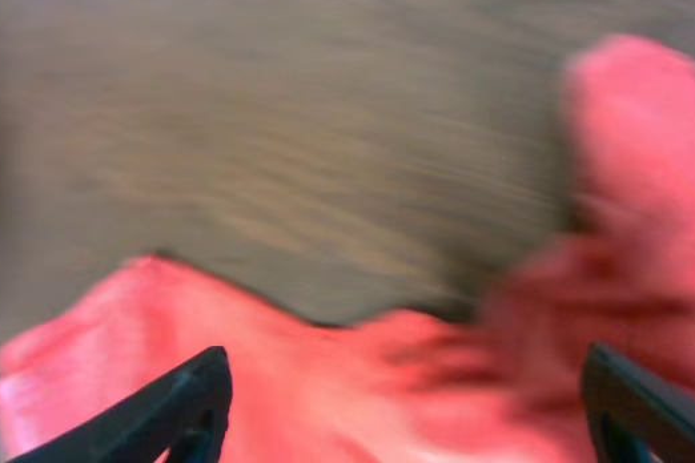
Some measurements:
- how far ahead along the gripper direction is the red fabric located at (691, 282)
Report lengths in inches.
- About 6in.
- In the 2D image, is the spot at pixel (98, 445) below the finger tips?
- Yes.
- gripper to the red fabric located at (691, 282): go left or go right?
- Right.
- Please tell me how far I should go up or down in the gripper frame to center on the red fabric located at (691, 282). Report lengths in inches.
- 3in down.
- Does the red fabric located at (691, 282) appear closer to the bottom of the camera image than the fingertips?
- No.
